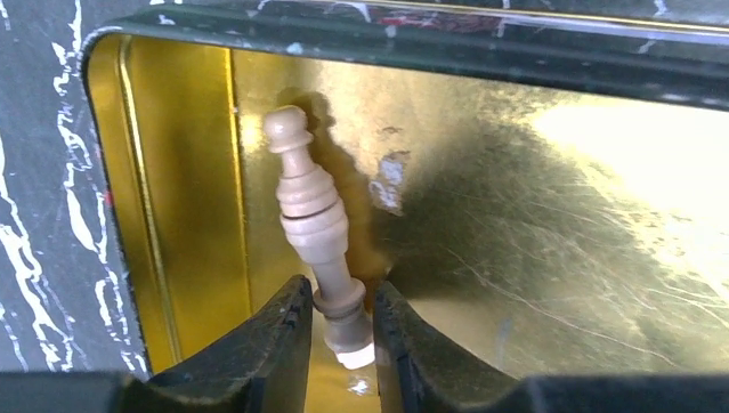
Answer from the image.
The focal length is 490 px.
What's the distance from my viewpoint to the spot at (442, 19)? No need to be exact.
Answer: 10 centimeters
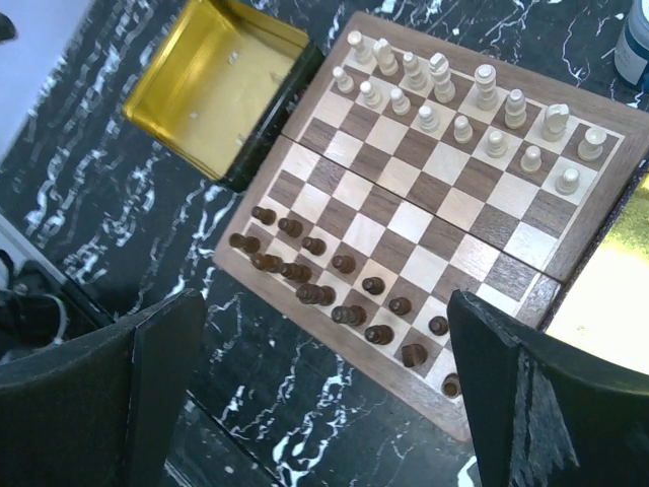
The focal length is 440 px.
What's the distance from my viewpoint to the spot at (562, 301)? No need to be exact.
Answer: 30 centimeters
